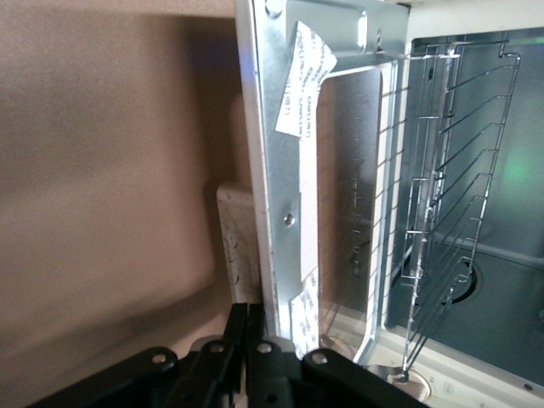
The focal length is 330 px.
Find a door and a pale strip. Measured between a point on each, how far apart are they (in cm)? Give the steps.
Door: pixel (293, 169), depth: about 11.7 cm
Pale strip: pixel (238, 246), depth: about 13.7 cm
Gap across the image: about 3.7 cm
Depth gap = 13.7 - 11.7 = 2.0 cm
Straight-line distance = sqrt(gap across the image^2 + depth gap^2) = sqrt(3.7^2 + 2.0^2) = 4.2 cm
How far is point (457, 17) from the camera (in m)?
0.192
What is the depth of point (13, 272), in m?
0.098
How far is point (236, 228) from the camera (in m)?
0.134
